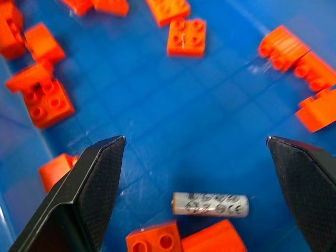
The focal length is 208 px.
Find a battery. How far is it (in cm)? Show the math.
Position in the image: (209, 204)
Endpoints: (171, 203), (248, 207)
Size in the image = √((248 − 171)² + (207 − 203)²) = 77 px
Real size ≈ 4.8 cm
Depth = focal length × real size ÷ size in the image = 208 × 4.8 ÷ 77 = 13.0 cm
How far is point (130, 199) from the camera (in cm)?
14.2
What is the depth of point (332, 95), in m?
0.146
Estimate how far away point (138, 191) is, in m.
0.144
